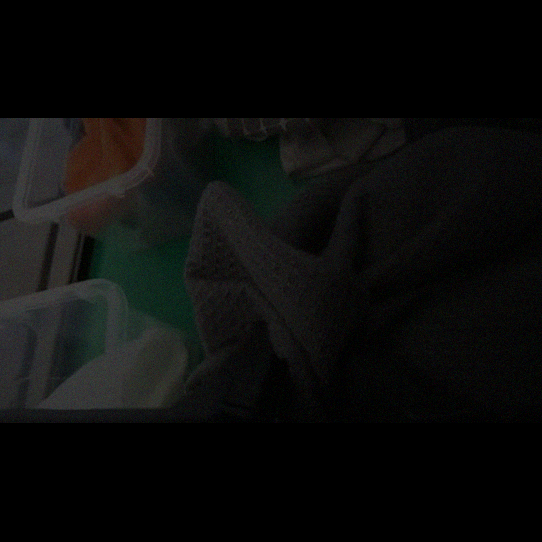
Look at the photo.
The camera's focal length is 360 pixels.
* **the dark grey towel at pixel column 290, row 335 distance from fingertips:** 26 mm
